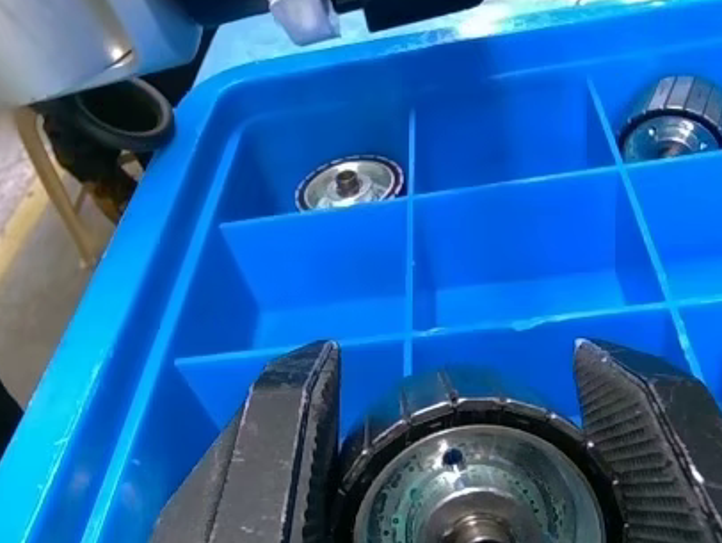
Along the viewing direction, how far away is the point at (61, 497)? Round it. It's about 12 centimetres away.
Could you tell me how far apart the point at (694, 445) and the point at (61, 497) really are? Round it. I get 10 centimetres.
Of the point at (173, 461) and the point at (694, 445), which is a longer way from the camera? My answer is the point at (173, 461).
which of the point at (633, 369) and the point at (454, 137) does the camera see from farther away It would be the point at (454, 137).
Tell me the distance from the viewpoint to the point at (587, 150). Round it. About 20 centimetres.
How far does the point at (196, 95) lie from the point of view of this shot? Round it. 21 centimetres.
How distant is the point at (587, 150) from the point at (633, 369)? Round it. Somewhere around 14 centimetres.
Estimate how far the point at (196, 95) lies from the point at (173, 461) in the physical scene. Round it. Around 12 centimetres, point to point.
